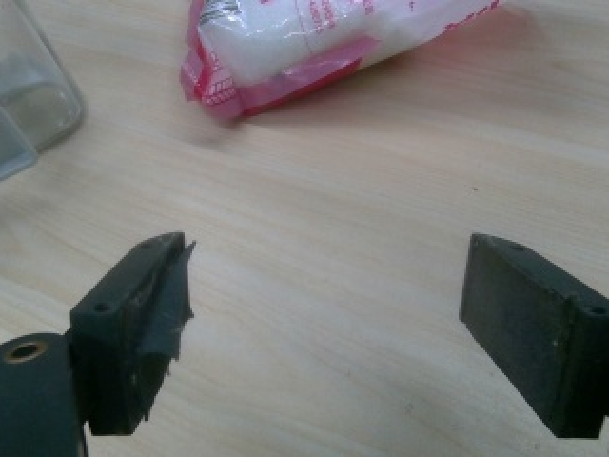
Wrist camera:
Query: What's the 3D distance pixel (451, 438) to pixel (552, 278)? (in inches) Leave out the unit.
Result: 2.6
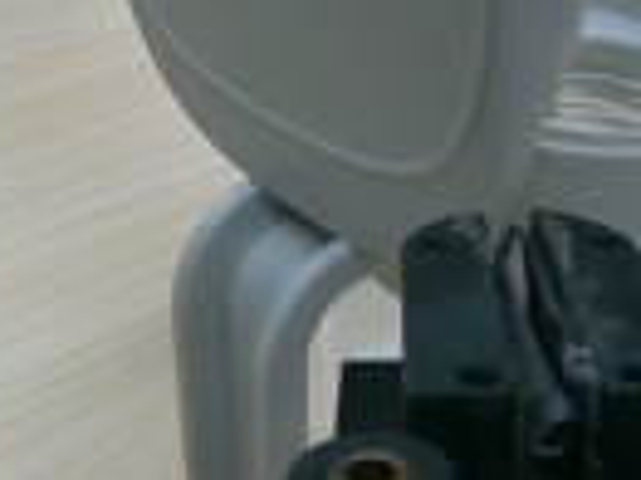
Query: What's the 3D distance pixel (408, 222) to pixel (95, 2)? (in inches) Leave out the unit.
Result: 14.8
